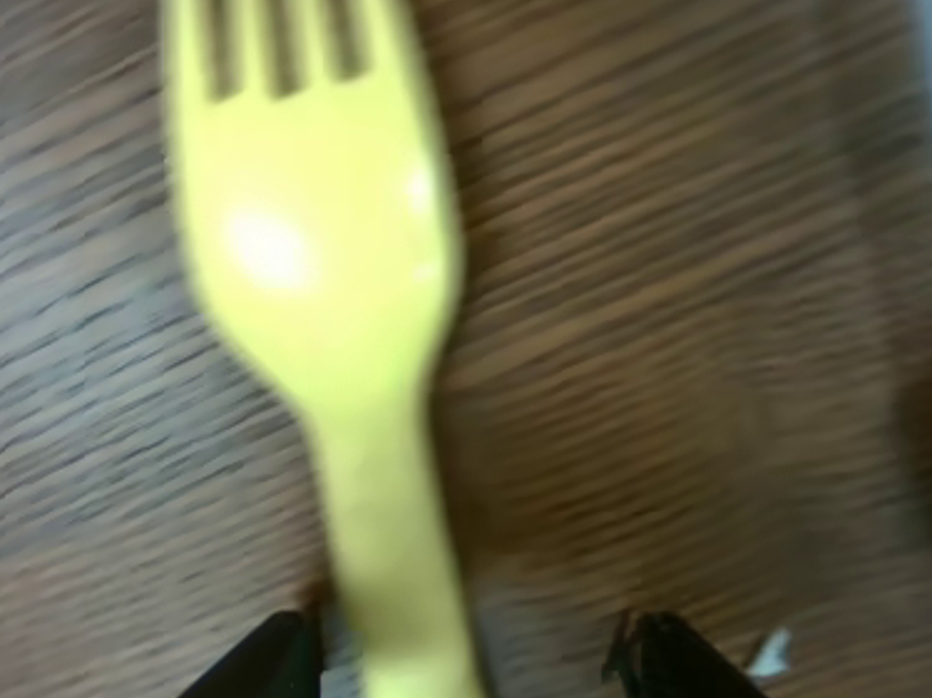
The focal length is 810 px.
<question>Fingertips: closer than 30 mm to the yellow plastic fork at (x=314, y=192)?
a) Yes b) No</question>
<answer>b</answer>
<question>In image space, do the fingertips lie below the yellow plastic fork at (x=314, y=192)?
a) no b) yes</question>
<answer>b</answer>
